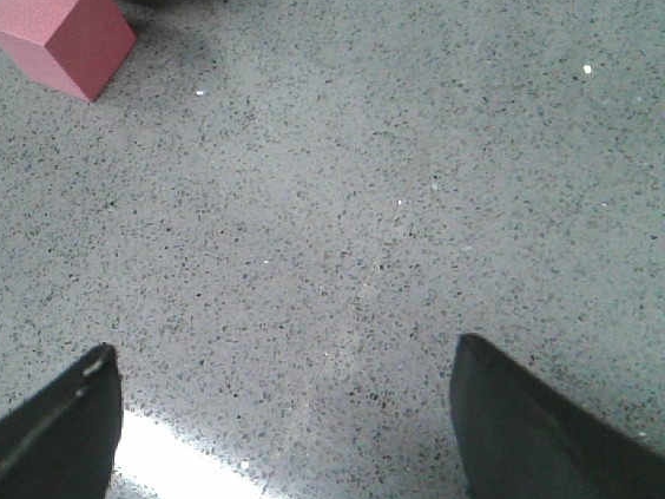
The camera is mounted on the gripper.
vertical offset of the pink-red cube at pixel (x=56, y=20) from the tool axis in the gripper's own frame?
Nudge it 2.4 inches up.

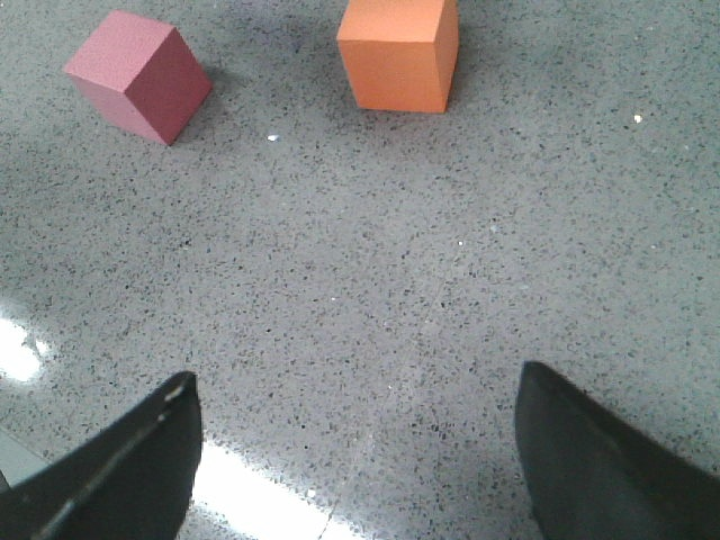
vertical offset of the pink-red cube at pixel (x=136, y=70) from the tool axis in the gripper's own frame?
Nudge it 2.3 inches up.

